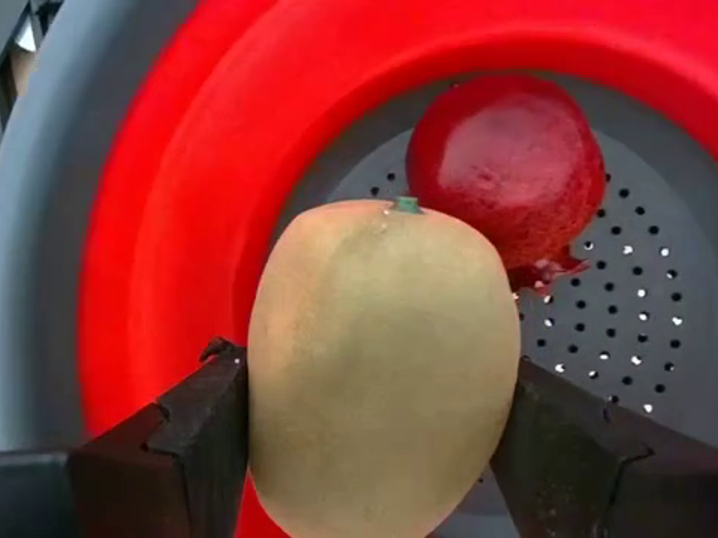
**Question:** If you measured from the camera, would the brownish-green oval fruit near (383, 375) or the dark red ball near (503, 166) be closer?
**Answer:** The brownish-green oval fruit

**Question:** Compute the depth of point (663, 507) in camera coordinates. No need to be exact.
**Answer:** 0.06 meters

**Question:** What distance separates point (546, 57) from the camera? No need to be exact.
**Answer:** 0.12 meters

